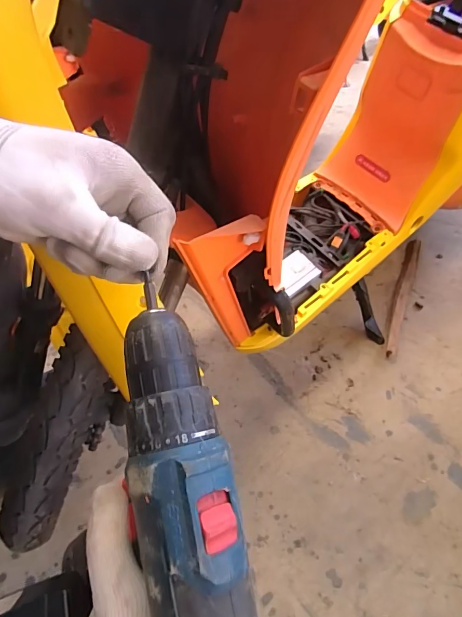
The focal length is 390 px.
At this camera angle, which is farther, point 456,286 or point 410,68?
point 456,286

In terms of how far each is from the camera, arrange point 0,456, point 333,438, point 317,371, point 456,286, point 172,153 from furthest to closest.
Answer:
point 456,286, point 317,371, point 333,438, point 0,456, point 172,153

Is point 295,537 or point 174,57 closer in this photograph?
point 174,57

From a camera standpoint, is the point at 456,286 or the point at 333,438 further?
the point at 456,286

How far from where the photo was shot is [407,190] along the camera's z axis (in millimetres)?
783

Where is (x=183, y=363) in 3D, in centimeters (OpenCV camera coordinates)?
(-2.4, 2.8, 19.9)

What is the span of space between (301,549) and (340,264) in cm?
51.9

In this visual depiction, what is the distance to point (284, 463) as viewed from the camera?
72.8cm

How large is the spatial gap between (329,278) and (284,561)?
1.609 feet

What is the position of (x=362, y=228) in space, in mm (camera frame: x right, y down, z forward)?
(278, -169, 820)

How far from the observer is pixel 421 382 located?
849 millimetres

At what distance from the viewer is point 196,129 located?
1.259ft

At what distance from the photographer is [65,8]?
0.278 m

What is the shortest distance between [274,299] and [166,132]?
20.7 centimetres

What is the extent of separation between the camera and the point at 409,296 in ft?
3.390

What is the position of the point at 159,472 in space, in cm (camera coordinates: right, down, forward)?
(-3.2, 7.4, 17.4)

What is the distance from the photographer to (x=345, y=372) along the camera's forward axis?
874 millimetres

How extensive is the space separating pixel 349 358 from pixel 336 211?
337 millimetres

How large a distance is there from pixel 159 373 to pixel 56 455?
0.303 metres

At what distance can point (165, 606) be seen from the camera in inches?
6.48

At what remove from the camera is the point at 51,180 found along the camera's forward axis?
0.199m

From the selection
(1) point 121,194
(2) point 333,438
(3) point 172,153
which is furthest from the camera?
(2) point 333,438

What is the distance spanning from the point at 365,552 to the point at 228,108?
0.674 meters
